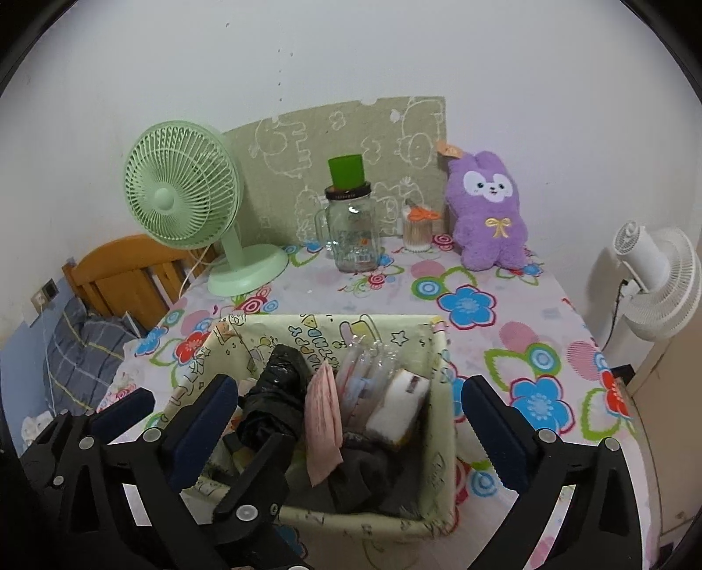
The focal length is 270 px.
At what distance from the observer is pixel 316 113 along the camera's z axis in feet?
1.356

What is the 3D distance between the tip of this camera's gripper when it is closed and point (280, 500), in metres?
0.069

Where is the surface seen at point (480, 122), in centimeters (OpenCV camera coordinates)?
(24.4, -33.2, 37.8)

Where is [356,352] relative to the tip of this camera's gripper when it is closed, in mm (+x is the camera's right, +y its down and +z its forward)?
(5, 2, 72)

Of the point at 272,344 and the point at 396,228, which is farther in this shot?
the point at 396,228

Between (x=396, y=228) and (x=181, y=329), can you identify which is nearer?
(x=181, y=329)

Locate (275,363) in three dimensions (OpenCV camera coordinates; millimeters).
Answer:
(-58, 50, 205)

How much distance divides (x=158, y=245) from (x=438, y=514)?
0.784 metres

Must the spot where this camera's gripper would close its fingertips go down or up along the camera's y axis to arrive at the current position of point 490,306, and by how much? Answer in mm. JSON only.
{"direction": "up", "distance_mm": 28}

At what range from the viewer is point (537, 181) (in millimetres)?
421

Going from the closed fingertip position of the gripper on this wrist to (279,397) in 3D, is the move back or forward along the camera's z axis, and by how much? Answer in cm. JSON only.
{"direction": "forward", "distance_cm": 5.4}

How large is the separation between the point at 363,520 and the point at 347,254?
37.4cm

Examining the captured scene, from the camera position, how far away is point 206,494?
106mm

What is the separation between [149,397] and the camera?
0.134 m

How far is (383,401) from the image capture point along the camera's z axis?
165 mm

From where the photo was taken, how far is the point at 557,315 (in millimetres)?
292

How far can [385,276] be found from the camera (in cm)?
42.9

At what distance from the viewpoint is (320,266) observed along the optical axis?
487mm

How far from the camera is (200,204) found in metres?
0.319

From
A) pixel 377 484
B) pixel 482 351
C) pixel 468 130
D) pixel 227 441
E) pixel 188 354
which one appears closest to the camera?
pixel 377 484

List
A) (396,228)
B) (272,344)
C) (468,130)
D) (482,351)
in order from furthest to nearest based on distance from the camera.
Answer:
(396,228)
(468,130)
(482,351)
(272,344)

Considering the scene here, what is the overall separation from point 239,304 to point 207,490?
352 millimetres

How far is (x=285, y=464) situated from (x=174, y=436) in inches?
1.86

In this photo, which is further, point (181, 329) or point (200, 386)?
point (181, 329)

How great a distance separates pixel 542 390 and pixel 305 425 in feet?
0.775

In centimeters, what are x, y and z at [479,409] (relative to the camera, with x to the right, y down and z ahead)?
(5.1, 4.3, 9.0)

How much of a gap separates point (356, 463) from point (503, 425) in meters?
0.090
